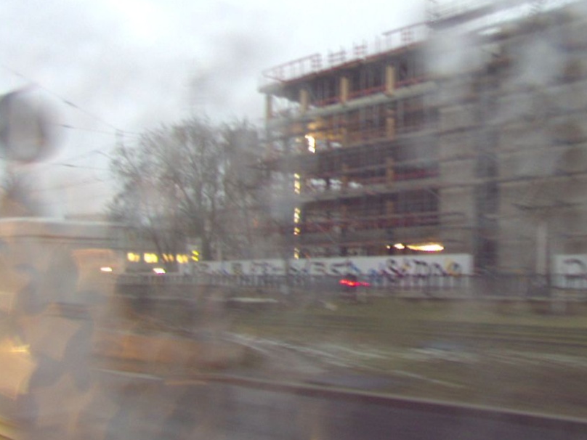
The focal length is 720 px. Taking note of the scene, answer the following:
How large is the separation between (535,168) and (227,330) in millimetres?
38029

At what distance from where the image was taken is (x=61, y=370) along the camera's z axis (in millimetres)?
16837

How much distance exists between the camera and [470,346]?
1643 centimetres

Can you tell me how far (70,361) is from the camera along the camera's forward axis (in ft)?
54.5

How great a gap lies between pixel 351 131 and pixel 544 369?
50.1 meters

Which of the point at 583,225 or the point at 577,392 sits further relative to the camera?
the point at 583,225

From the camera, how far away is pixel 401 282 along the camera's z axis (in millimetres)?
48161

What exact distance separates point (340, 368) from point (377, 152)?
46993 mm

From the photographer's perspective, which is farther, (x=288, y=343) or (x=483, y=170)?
(x=483, y=170)

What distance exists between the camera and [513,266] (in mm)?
46658

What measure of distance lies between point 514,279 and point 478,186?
7418mm

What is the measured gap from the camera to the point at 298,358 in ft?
46.1

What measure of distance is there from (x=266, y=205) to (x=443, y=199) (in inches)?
850

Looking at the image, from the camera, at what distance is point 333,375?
11.5 metres

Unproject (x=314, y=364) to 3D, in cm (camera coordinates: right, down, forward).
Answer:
(41, 256, 1304)

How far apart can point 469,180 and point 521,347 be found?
39.2 m

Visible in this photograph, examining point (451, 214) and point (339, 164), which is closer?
point (451, 214)

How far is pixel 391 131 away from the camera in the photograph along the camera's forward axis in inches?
2354

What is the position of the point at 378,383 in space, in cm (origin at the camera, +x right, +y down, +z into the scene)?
(124, 229, 1029)

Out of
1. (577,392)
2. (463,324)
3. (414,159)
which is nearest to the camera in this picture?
(577,392)

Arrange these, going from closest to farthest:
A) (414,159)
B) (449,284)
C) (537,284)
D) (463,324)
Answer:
(463,324) < (449,284) < (537,284) < (414,159)

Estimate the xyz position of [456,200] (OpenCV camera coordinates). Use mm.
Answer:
(12458, -1417, 54091)

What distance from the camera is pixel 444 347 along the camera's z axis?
52.4 ft
